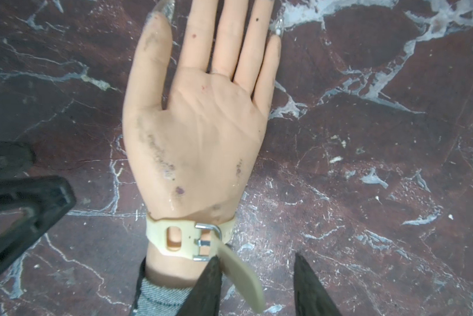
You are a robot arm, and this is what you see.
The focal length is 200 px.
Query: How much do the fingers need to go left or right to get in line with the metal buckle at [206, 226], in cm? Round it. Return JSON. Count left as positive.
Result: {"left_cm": 3}
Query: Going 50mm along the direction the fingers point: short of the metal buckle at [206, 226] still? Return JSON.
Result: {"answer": false}
